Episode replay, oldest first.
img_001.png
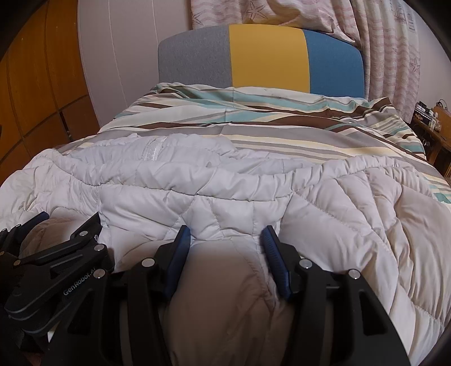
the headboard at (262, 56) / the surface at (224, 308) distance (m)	0.885
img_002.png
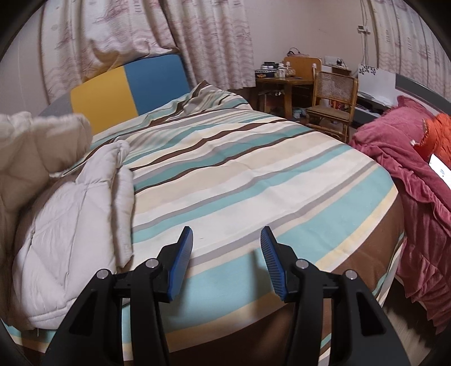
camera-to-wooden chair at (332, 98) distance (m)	1.200
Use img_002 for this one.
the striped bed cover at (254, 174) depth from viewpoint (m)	0.238
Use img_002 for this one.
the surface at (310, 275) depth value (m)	0.066
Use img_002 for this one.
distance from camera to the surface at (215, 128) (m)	0.368
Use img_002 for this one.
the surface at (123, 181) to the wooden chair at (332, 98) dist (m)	1.696
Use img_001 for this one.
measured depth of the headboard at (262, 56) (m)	0.620
